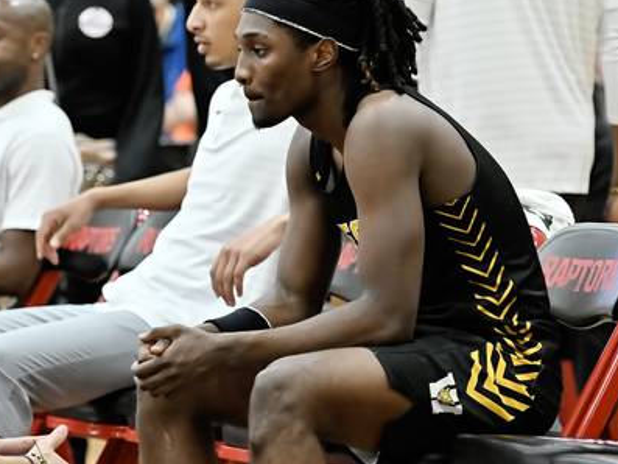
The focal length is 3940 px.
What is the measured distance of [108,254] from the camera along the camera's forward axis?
10028 mm

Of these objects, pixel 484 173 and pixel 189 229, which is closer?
pixel 484 173

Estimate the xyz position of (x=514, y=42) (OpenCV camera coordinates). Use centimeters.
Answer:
(44, -41, 851)

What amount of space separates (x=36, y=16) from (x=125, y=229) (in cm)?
61

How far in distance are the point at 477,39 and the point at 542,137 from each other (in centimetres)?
26

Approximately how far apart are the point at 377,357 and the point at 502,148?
1.97 metres

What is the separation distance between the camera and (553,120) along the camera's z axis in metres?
8.55

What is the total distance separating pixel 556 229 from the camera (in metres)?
8.12

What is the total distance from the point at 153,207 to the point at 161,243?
2.64 ft

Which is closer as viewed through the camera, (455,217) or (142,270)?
(455,217)

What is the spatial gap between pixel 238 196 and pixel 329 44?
5.94 ft

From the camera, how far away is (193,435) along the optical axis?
7085mm

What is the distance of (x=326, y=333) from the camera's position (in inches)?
266

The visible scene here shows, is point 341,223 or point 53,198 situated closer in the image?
point 341,223

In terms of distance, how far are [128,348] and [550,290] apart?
1.14 m

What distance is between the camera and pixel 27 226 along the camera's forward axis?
9723 mm

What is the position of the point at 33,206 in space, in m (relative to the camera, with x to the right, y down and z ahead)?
(-0.68, -0.06, 9.75)

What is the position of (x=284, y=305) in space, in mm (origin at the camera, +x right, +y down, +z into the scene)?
(-47, 139, 7436)

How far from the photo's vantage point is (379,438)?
669cm

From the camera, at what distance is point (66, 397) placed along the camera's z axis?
856 cm

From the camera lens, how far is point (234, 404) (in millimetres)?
7117
